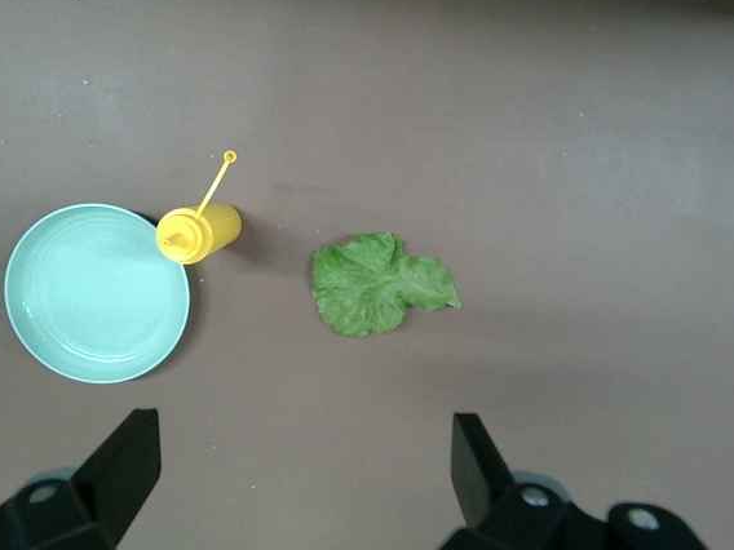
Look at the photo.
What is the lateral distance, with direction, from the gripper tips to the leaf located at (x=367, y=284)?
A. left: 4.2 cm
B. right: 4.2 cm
B
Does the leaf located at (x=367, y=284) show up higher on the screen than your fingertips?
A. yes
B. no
A
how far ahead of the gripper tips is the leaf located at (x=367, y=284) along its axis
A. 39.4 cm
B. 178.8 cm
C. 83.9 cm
A
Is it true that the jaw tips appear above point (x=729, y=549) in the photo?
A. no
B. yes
B
